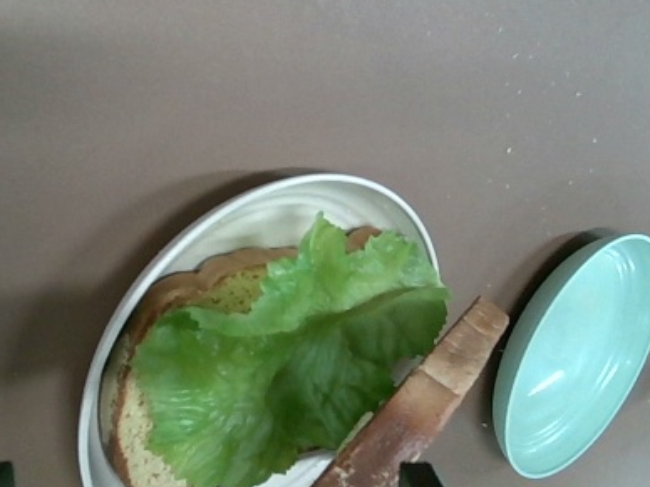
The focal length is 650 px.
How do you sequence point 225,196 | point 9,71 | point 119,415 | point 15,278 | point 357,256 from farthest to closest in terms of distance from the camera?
point 357,256, point 225,196, point 119,415, point 15,278, point 9,71

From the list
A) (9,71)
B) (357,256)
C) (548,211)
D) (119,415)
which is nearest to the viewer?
(9,71)

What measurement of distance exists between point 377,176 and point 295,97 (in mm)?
71

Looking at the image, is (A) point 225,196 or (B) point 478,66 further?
(B) point 478,66

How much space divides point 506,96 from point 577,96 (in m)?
0.074

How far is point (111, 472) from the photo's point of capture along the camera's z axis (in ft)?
0.880

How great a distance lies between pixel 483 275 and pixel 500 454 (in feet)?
0.607

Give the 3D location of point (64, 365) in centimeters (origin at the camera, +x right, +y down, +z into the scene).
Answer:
(-10.5, 5.0, 25.3)

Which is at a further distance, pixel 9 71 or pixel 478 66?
pixel 478 66

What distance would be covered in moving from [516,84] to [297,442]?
23.4 centimetres

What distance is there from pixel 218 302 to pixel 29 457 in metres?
0.102

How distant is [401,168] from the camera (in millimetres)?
344

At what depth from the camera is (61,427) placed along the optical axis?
0.261 meters

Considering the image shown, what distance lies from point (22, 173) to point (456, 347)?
175mm

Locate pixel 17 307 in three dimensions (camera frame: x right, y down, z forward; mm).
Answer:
(-114, 24, 231)

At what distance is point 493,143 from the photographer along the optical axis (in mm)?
388

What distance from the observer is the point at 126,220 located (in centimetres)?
24.9

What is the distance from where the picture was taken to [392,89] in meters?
0.321

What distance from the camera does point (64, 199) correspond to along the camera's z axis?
229 millimetres

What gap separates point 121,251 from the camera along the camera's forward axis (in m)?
0.253

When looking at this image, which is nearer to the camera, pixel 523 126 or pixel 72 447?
pixel 72 447

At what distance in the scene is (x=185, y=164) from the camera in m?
0.258

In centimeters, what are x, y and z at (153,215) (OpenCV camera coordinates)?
(-7.0, -1.1, 25.7)
